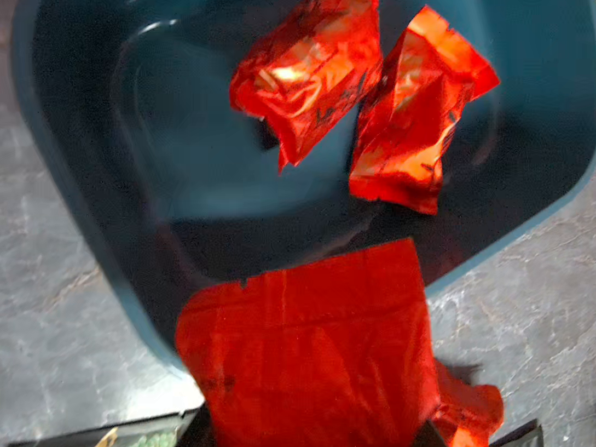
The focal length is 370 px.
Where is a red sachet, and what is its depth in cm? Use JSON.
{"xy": [311, 67], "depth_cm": 15.5}
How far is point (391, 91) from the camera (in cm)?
19.1
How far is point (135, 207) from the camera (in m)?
0.169
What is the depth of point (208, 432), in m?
0.074
